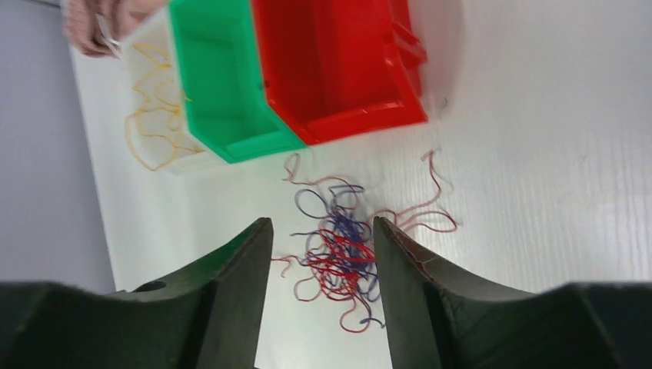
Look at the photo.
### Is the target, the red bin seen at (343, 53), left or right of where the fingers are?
Right, as far as I can tell.

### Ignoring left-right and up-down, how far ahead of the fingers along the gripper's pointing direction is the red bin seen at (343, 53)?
Close to 22.3 cm.

